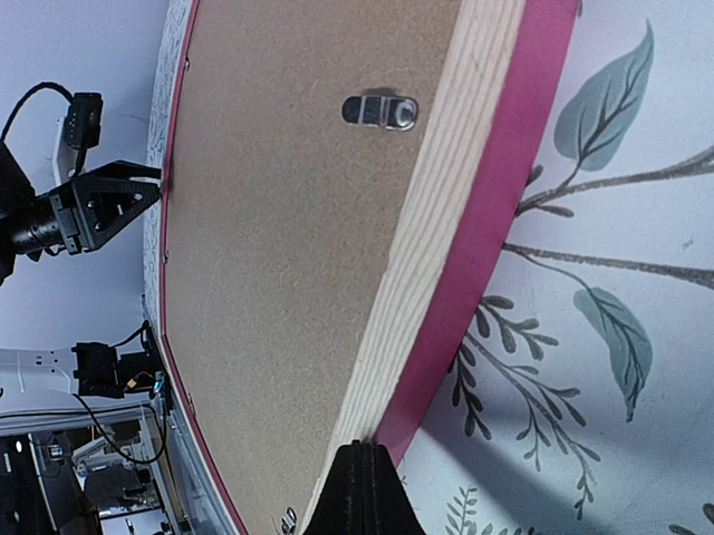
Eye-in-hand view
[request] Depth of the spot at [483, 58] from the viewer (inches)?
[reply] 2.5 in
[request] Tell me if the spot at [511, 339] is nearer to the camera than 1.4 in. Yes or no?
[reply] no
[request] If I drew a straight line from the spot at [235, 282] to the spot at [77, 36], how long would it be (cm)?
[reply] 69.8 cm
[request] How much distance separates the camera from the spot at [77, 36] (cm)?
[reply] 48.1 cm
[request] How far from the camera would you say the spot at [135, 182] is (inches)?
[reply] 11.4 in
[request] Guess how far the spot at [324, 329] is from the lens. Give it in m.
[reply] 0.121 m
